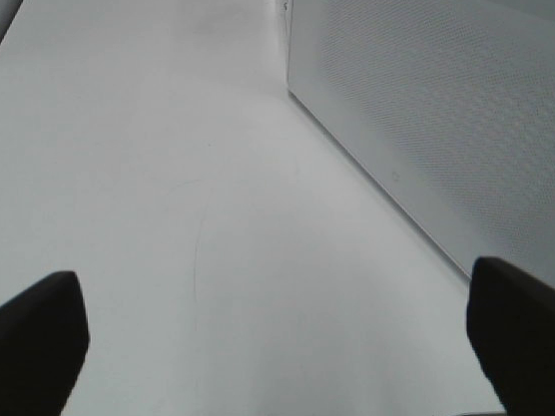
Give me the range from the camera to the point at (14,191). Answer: 46 centimeters
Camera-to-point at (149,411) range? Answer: 34 centimeters
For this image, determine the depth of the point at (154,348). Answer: 36 centimeters
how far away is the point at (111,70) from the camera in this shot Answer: 57 centimeters
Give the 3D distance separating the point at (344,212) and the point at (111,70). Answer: 33 centimeters
